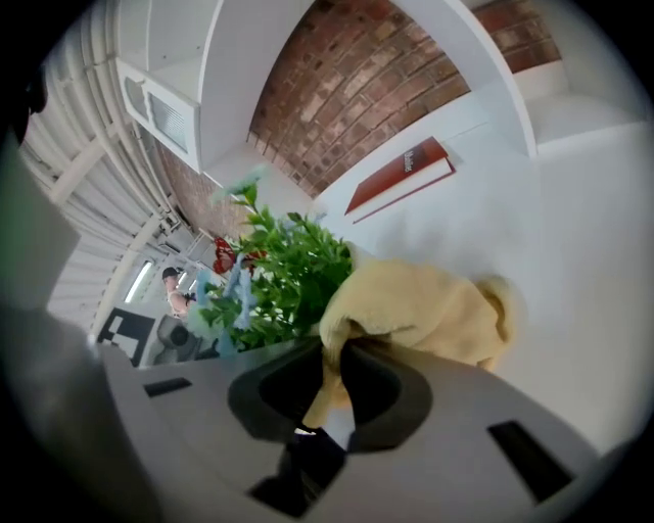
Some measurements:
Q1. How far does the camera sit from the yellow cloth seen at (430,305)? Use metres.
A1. 0.099 metres

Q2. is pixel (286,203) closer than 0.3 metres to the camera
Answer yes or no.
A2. no

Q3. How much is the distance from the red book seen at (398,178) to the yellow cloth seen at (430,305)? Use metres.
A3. 0.274 metres

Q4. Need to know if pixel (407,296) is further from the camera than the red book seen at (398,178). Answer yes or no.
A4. no

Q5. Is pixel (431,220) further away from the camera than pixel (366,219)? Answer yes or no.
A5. no

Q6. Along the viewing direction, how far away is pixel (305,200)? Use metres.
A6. 0.696 metres

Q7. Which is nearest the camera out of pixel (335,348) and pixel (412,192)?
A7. pixel (335,348)

